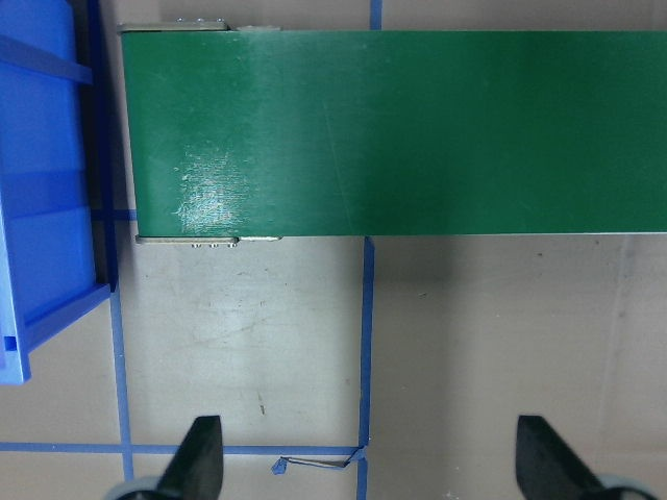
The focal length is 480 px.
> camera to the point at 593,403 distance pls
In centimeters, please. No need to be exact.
The z-distance from the camera to the point at 593,403 is 48 centimeters.
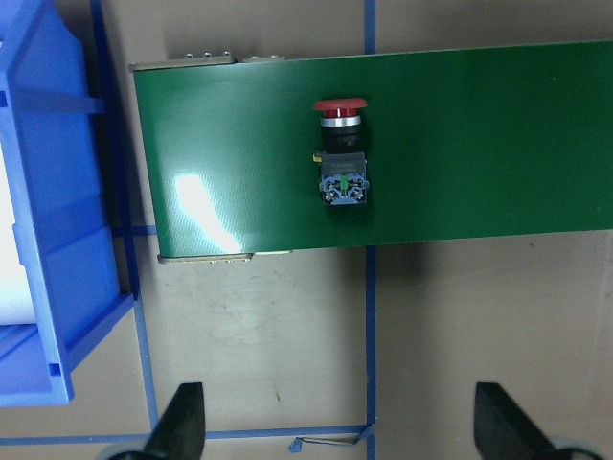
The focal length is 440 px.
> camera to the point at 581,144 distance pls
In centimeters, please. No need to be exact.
The z-distance from the camera to the point at 581,144 is 35 centimeters.
